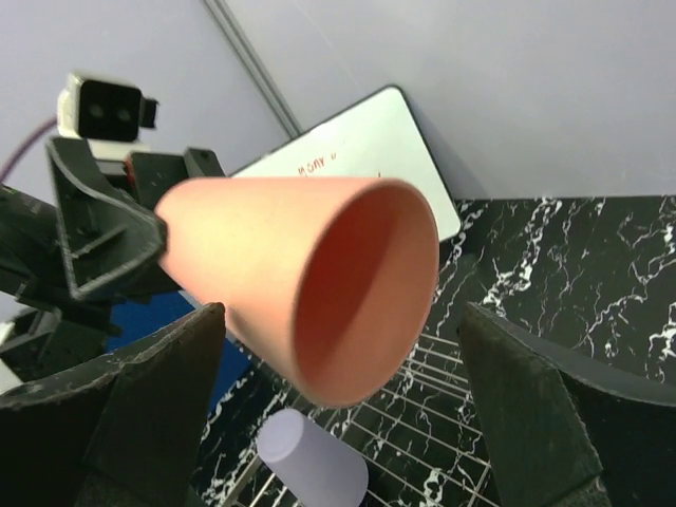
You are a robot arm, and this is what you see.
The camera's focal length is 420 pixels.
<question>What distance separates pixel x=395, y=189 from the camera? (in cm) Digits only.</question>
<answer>15.6</answer>
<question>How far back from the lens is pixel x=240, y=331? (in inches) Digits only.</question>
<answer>5.8</answer>
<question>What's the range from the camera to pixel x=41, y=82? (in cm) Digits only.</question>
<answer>64.9</answer>
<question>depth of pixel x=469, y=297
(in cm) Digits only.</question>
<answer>65.6</answer>
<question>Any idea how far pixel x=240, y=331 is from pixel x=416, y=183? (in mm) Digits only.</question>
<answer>642</answer>
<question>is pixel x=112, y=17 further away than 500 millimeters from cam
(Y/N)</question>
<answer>Y</answer>
